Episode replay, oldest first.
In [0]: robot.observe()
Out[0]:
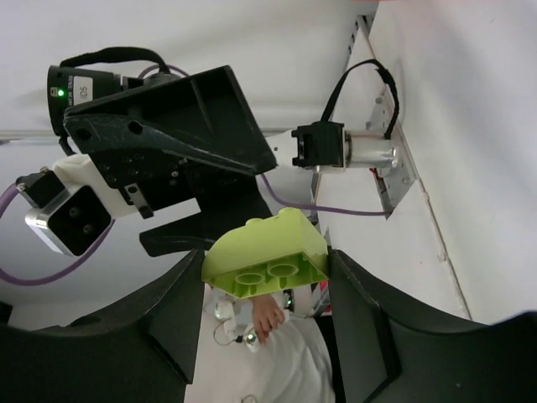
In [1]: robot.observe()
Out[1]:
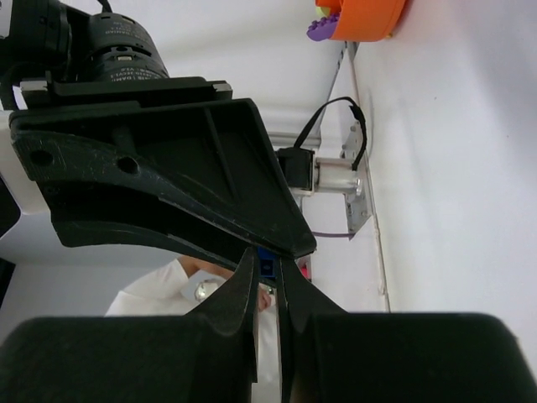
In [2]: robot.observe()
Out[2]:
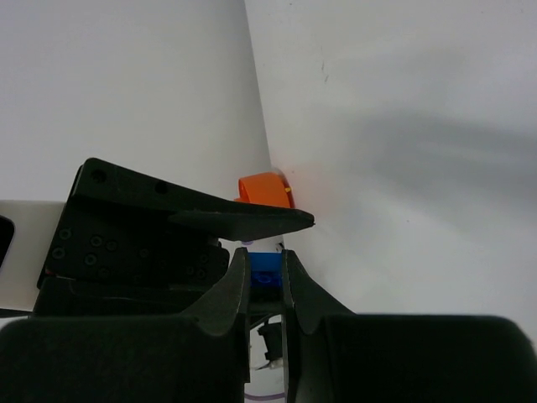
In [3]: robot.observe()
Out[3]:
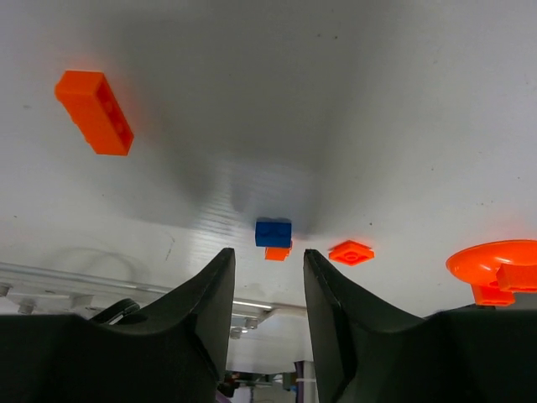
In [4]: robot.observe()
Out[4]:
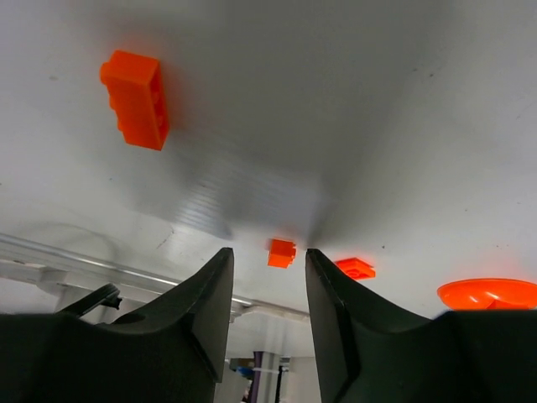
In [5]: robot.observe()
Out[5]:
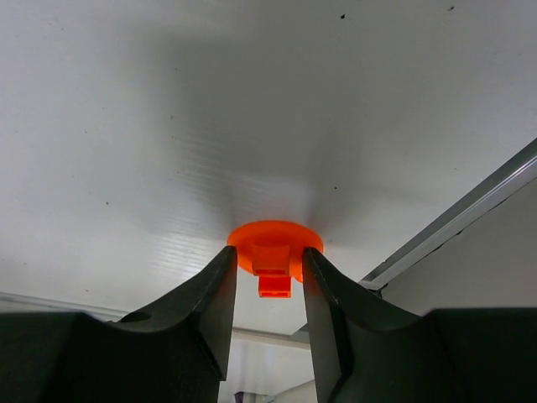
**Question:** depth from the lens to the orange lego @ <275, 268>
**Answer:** 5 inches

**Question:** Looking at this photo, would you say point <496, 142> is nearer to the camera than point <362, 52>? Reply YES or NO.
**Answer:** NO

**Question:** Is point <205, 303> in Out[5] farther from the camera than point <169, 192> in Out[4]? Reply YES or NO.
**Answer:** NO

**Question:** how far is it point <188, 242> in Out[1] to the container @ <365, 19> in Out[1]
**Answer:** 17 inches

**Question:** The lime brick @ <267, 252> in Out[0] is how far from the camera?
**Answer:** 5 inches

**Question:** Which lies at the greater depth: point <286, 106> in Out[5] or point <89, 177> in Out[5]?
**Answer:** point <89, 177> in Out[5]

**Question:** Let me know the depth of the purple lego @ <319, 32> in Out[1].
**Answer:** 20 inches

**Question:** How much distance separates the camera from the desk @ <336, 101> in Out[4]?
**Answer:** 3 inches

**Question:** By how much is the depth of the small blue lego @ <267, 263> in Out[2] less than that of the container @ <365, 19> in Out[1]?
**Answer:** 12 inches

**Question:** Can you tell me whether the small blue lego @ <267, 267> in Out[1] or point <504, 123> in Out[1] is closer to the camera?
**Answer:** the small blue lego @ <267, 267> in Out[1]

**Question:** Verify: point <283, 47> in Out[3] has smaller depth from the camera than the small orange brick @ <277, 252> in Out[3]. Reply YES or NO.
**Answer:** YES

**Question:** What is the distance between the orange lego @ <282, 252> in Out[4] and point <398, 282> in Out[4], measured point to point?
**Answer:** 3 inches

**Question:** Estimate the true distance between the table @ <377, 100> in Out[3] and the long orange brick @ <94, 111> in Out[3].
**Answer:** 3 inches

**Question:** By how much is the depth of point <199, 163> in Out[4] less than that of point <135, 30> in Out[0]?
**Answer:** 24 inches

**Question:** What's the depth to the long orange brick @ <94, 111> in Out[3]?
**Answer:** 3 inches

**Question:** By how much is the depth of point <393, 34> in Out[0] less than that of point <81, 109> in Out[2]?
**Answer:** 7 inches

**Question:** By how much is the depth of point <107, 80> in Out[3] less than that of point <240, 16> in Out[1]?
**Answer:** 25 inches

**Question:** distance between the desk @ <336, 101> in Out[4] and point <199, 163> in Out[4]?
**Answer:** 2 inches

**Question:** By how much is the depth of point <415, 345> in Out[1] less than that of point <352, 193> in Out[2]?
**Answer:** 16 inches

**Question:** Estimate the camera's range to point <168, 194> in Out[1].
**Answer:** 5 inches

